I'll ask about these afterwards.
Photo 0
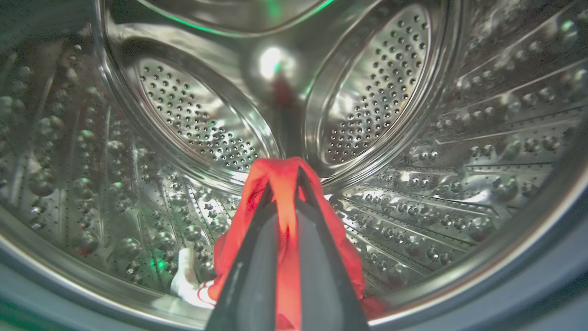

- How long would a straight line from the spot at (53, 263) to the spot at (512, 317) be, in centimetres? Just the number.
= 29.0
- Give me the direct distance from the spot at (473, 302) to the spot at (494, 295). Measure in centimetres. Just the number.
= 1.4
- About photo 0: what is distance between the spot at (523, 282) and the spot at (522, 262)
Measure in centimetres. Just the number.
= 1.1
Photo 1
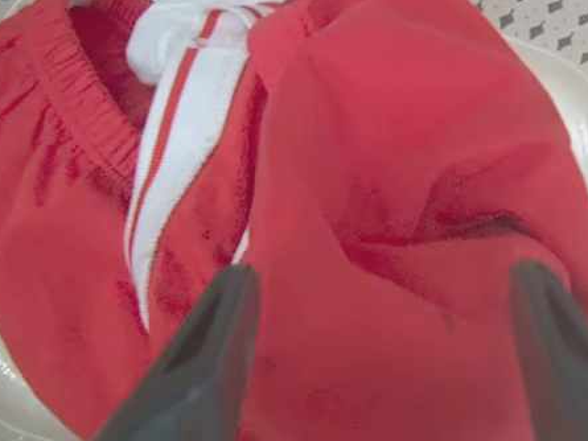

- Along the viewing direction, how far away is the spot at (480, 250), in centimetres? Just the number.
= 13.6
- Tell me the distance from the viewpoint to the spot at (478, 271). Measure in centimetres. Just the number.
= 13.4
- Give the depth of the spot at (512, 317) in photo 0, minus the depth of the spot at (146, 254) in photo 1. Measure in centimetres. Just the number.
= -7.3
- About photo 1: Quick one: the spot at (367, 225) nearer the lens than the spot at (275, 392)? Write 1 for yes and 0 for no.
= 0
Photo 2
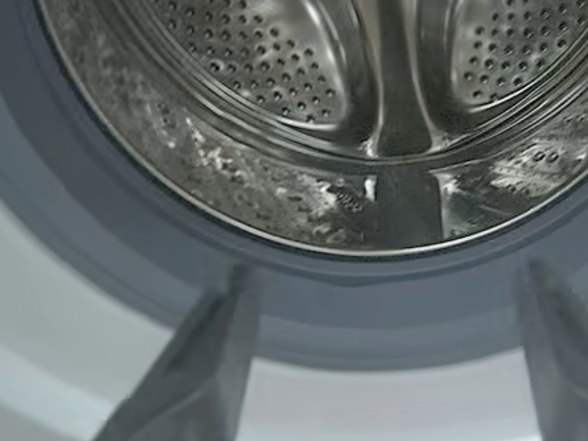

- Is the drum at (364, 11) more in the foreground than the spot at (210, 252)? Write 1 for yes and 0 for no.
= 0
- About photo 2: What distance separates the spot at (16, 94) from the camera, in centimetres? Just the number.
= 28.2
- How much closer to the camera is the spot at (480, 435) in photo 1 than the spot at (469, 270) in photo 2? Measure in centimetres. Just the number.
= 21.6
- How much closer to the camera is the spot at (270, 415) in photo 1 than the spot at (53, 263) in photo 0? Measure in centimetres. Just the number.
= 2.2
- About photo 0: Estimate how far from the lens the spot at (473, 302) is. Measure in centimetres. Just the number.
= 14.2
